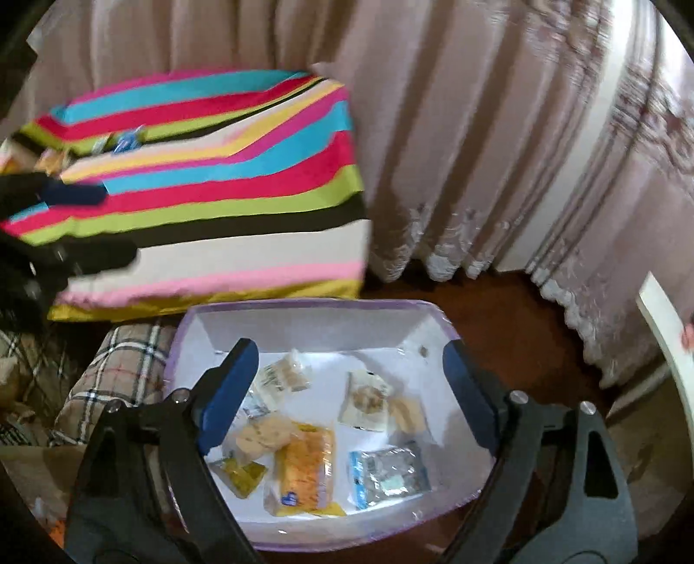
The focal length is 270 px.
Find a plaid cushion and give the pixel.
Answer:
[117,369]

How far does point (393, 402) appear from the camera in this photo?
1.069 feet

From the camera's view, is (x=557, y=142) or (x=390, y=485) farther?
(x=557, y=142)

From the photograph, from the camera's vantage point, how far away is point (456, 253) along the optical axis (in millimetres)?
988

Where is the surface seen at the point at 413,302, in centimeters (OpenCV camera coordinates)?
(7.6, 3.9, 32.2)

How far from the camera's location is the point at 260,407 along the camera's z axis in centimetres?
28.3

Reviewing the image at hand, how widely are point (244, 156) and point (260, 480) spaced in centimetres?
50.7

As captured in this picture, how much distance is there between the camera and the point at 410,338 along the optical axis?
365 millimetres

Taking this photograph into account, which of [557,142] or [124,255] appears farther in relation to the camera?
[557,142]

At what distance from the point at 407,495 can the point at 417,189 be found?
2.478ft

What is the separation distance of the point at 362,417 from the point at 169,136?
71.3 cm

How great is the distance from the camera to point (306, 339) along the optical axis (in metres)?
0.330

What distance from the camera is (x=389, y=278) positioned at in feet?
3.342

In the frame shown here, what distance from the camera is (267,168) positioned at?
0.415 metres

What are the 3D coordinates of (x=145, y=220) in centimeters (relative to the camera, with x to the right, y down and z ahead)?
(-28.7, -7.1, 28.6)

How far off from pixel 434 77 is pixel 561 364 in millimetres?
1446

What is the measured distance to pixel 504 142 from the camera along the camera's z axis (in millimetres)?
665

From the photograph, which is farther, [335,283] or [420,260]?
[420,260]
